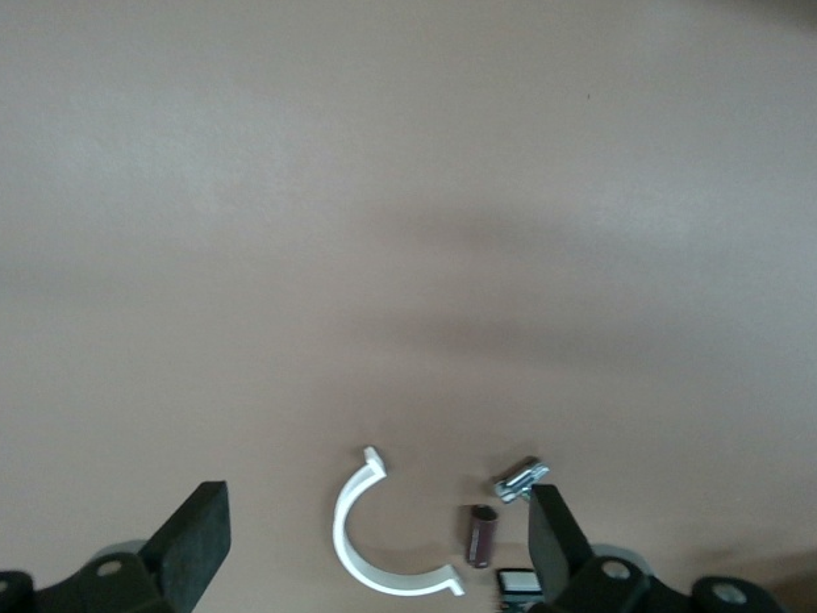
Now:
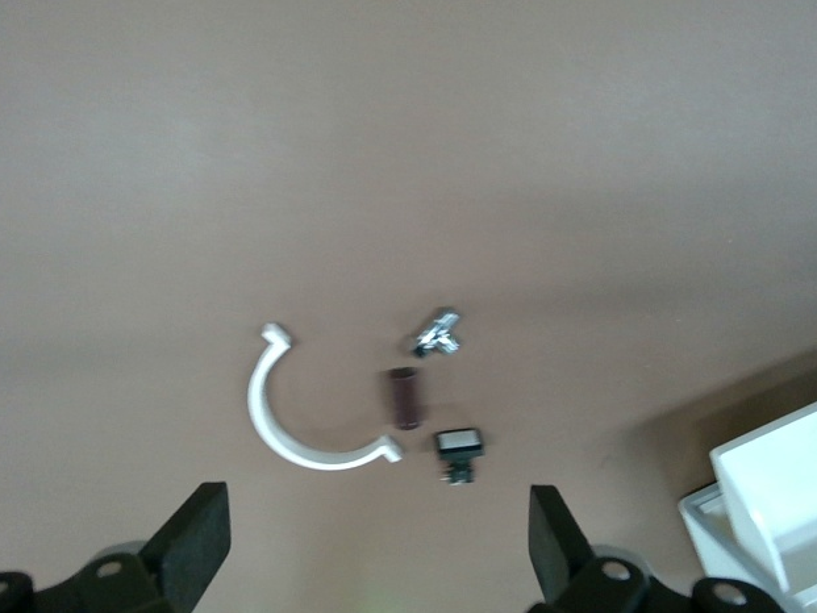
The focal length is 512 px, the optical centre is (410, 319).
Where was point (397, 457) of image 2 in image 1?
[462, 591]
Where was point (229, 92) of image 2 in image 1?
[386, 235]
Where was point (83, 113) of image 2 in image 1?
[243, 229]
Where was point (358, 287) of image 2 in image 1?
[460, 427]
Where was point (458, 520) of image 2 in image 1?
out of view
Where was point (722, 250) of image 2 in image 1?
[788, 443]
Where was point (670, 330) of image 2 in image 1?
[728, 506]
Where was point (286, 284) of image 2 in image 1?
[393, 414]
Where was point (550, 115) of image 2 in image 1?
[666, 304]
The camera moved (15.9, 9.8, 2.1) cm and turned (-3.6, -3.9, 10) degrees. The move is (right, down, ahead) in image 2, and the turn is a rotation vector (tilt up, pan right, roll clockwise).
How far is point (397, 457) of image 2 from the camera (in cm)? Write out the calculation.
In image 1: (462, 591)
Lens distortion: small
Corrected for the turn = (462, 591) rotated by (3.6, 3.9, -10) degrees = (538, 538)
Disparity in x = 538 − 397 = 141 px
Pixels from centre = 538 − 410 = 128 px
Depth = (focal length × move right − pixels from centre × move ahead) / disparity = (512 × 15.9 − 128 × 2.1) / 141 = (8140.8 − 268.8) / 141 = 7872 / 141 = 55.8 cm
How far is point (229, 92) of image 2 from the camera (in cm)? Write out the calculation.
In image 1: (386, 235)
Lens distortion: small
Corrected for the turn = (386, 235) rotated by (3.6, 3.9, -10) degrees = (403, 204)
Disparity in x = 403 − 229 = 174 px
Pixels from centre = 403 − 410 = -7 px
Depth = (focal length × move right − pixels from centre × move ahead) / disparity = (512 × 15.9 − (-7) × 2.1) / 174 = (8140.8 − (-14.7)) / 174 = 8155.5 / 174 = 46.9 cm
